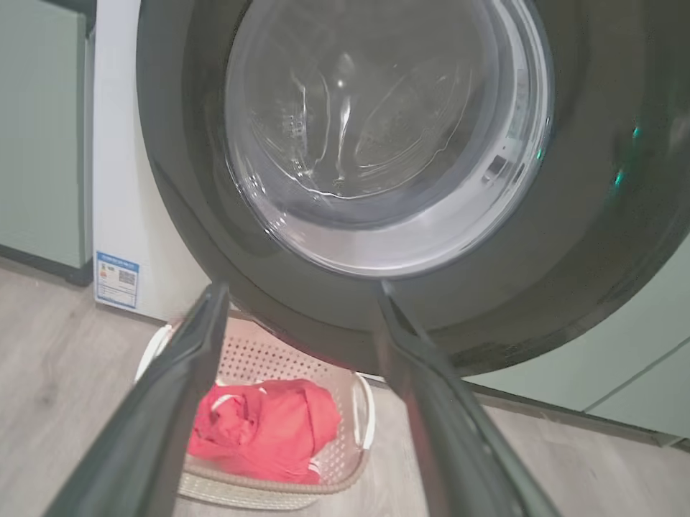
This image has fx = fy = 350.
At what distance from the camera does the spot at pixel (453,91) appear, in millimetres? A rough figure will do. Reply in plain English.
427 mm from the camera.
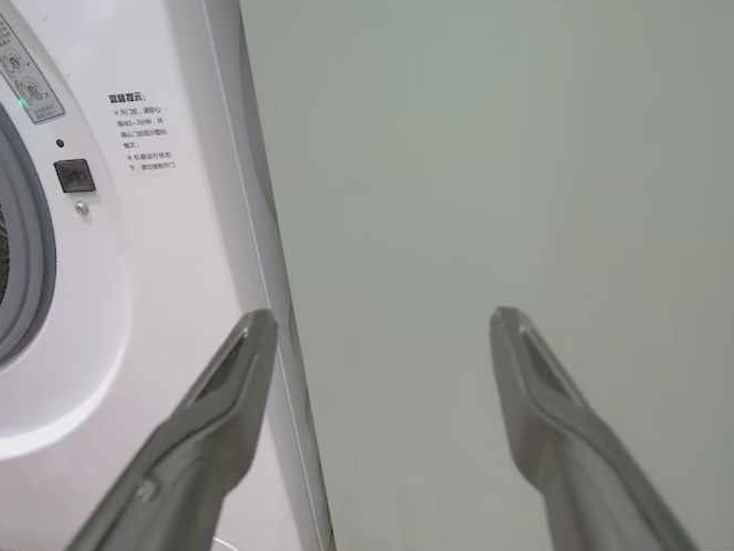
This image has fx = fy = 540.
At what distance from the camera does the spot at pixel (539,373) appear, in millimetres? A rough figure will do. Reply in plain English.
91 mm from the camera.
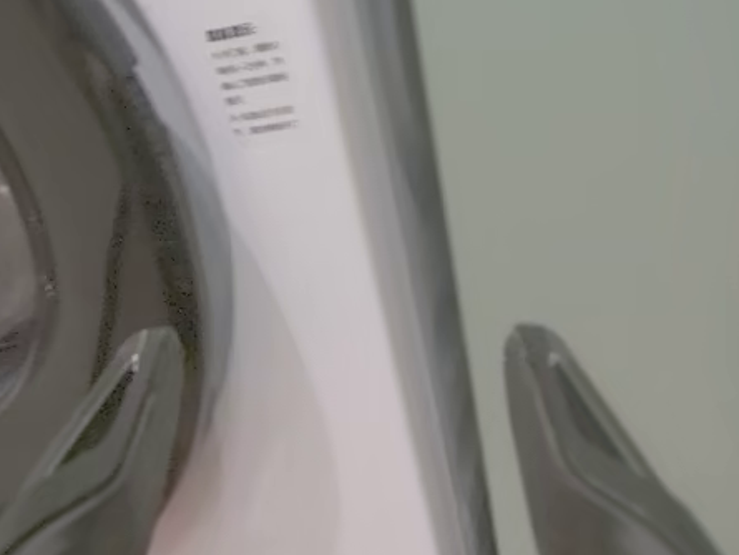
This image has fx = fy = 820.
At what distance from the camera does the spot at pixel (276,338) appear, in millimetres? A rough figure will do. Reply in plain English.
413 mm from the camera.
